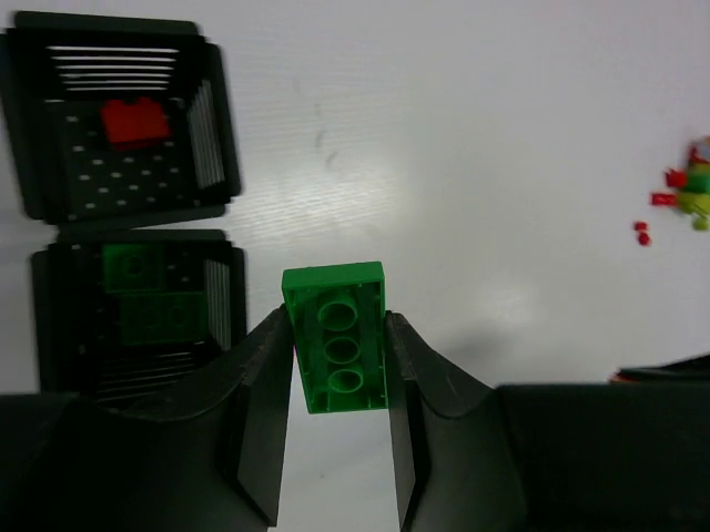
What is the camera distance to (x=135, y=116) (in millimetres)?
246

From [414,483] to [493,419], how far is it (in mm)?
38

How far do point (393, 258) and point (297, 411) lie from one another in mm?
148

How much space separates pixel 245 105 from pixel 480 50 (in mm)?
231

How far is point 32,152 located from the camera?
174 millimetres

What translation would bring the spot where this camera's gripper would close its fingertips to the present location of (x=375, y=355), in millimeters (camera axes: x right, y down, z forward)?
(12, 12, 2)

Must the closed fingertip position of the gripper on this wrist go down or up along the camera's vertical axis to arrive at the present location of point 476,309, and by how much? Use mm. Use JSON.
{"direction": "down", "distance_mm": 24}

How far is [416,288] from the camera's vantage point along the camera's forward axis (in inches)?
15.28

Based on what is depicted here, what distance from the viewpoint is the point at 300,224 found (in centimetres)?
33.2

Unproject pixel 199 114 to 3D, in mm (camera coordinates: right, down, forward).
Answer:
(-87, -82, 234)

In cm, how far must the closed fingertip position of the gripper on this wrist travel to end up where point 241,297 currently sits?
8.1

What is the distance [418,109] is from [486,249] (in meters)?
0.15

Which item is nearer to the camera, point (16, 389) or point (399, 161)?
point (16, 389)

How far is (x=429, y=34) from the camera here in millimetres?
371

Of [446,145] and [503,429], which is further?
[446,145]

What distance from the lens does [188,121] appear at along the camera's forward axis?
0.928 ft

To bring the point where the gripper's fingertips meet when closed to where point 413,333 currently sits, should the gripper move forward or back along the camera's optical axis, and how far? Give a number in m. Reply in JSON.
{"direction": "back", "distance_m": 0.030}

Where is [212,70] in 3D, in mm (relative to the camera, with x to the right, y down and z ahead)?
(-67, -89, 196)

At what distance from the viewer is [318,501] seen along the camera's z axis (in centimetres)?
36.0

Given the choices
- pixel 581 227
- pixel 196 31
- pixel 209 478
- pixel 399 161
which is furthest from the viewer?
pixel 581 227

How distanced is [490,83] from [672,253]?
381mm

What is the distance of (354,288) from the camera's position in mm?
139

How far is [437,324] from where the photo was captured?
15.84 inches

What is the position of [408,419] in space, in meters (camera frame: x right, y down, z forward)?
(0.008, 0.026, 0.074)

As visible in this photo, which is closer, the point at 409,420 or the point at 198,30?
the point at 409,420

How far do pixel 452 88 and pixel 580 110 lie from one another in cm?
18.0

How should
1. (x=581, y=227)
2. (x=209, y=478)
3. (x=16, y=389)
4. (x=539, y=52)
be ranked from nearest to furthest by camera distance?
(x=209, y=478) < (x=16, y=389) < (x=539, y=52) < (x=581, y=227)
